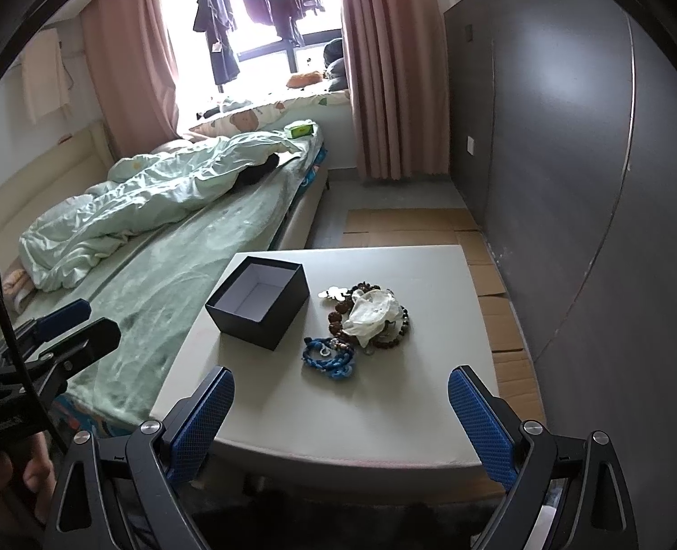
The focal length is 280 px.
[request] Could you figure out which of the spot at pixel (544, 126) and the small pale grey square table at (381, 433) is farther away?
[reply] the spot at pixel (544, 126)
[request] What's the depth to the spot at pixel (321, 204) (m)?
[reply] 1.618 m
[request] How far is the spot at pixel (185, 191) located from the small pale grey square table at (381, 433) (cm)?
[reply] 84.5 cm
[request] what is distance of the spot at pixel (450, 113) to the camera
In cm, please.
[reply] 138.6 cm
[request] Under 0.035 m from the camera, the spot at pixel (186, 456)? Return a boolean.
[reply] false
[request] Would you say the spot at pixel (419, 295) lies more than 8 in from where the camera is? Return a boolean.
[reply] true
